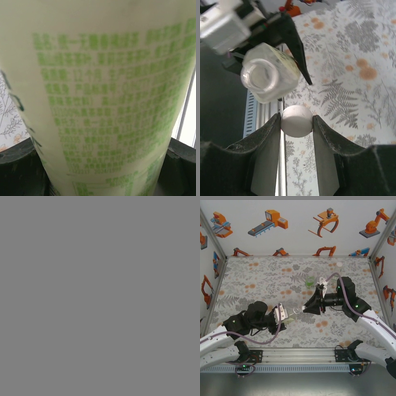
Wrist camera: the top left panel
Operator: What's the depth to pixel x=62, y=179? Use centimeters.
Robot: about 7.6 centimeters
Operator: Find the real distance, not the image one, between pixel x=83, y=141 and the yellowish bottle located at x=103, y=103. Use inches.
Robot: about 0.6 inches
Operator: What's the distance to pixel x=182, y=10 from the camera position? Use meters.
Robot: about 0.043 meters
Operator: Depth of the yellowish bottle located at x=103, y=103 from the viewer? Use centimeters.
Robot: about 5.2 centimeters
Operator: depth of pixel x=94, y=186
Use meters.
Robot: about 0.071 meters
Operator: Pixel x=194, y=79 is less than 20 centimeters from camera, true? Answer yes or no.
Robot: no
